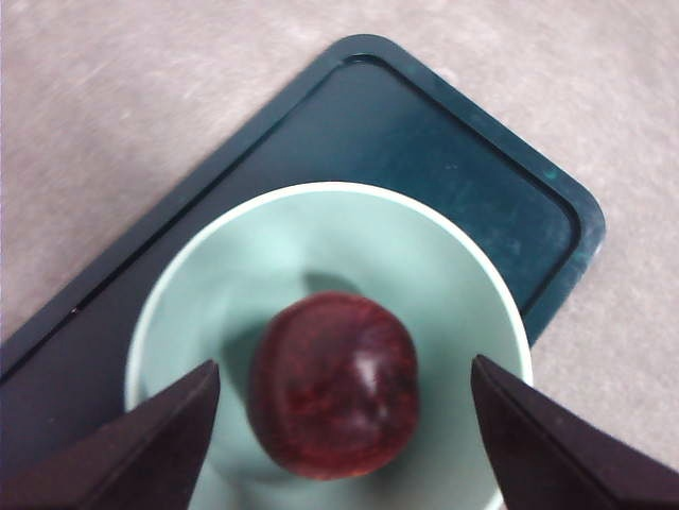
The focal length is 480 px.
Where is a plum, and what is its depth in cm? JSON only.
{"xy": [334, 385], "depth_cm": 15.1}
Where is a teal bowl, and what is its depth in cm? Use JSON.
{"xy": [228, 267], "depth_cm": 17.5}
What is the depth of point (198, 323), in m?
0.172
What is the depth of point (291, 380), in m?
0.154
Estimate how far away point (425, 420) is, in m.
0.191
